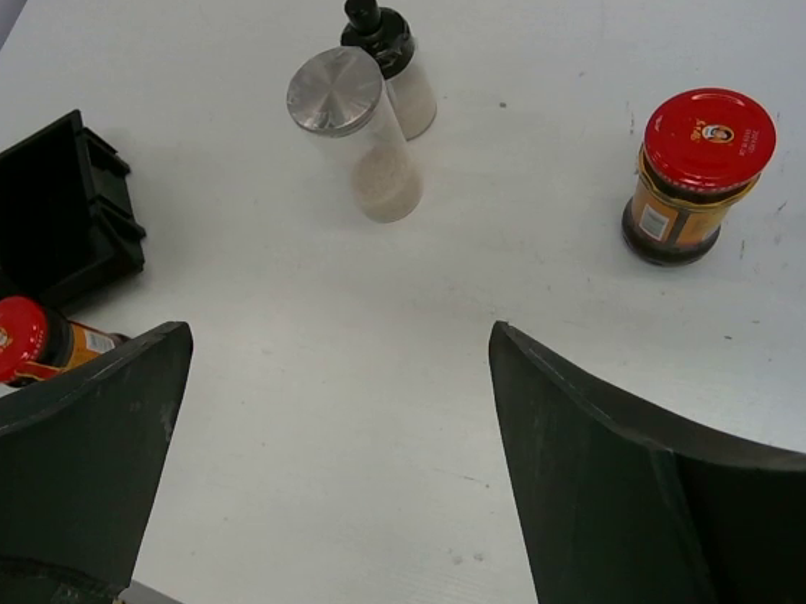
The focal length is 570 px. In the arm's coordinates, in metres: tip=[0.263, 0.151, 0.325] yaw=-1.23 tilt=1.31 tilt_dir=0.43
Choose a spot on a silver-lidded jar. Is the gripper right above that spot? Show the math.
Silver-lidded jar: pixel (338, 100)
Spot straight below the gripper: (480, 455)
Error right in the image: about -0.061 m
Error up in the image: about 0.215 m
Image right, in the arm's axes = (cos(yaw), sin(yaw)) = (cos(-1.23), sin(-1.23)) = (0.334, -0.942)
Image up, in the arm's axes = (-sin(yaw), cos(yaw)) = (0.942, 0.334)
Move = error right * image right + error up * image up = -0.061 * (0.334, -0.942) + 0.215 * (0.942, 0.334) = (0.182, 0.129) m
Target = tip + move = (0.263, 0.151) + (0.182, 0.129) = (0.445, 0.280) m
Distance to move = sqrt(0.182^2 + 0.129^2) = 0.223 m
Lined up (within 0.02 m)? 0.223 >= 0.02, so no
